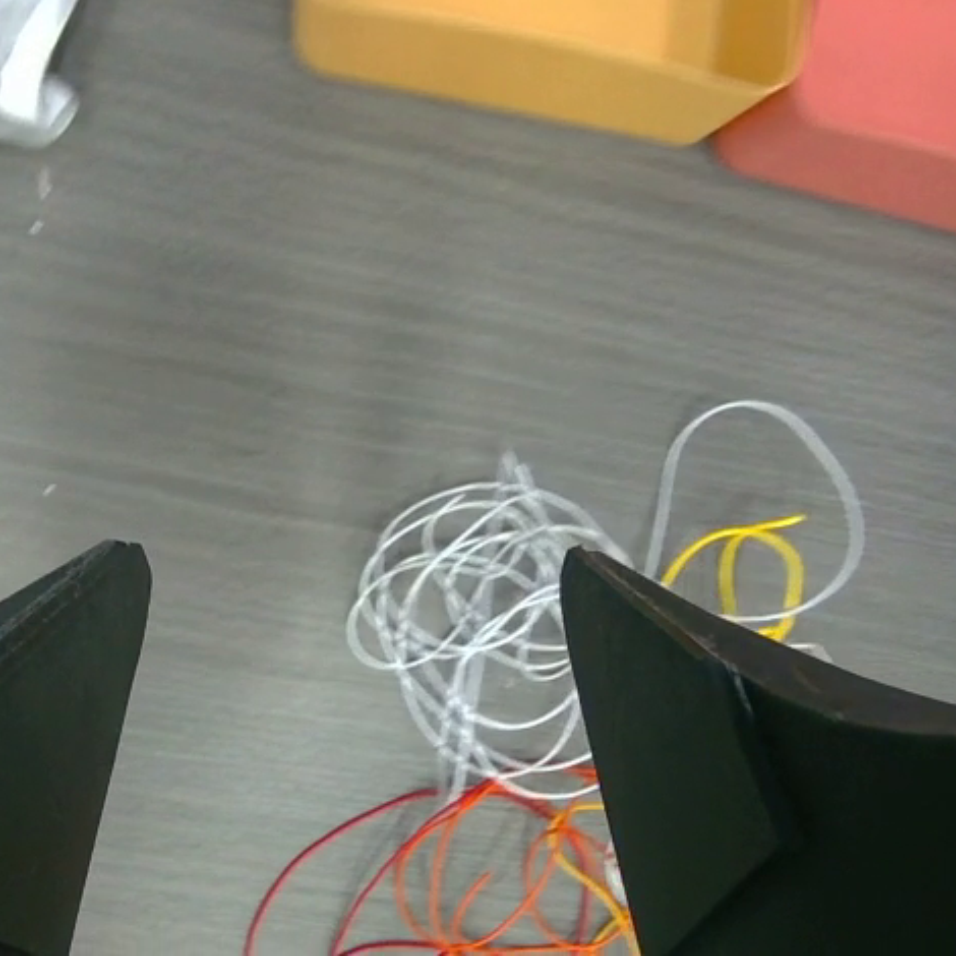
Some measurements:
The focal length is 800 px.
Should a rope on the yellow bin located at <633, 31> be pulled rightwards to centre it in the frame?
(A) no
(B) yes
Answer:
A
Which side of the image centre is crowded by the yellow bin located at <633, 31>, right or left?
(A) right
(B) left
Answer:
A
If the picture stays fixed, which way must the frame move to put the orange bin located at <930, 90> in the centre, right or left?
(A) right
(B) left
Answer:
A
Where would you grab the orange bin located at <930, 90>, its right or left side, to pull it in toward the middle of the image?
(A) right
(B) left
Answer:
B
